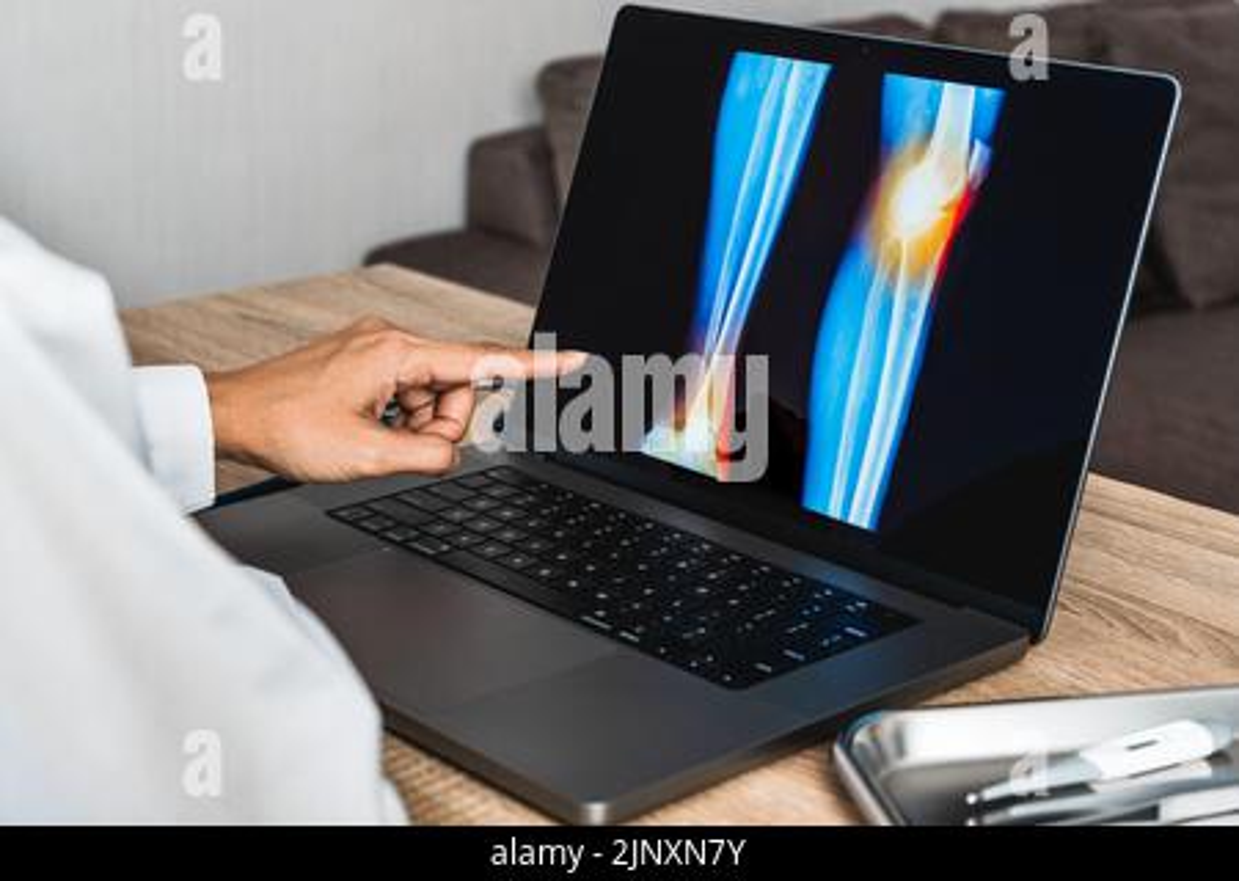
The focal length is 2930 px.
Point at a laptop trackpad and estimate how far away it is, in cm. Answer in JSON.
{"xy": [439, 631], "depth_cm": 126.6}
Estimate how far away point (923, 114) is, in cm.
135.5
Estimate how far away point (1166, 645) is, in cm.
130.1
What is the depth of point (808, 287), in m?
1.39
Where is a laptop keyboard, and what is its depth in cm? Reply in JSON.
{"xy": [629, 574], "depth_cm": 131.9}
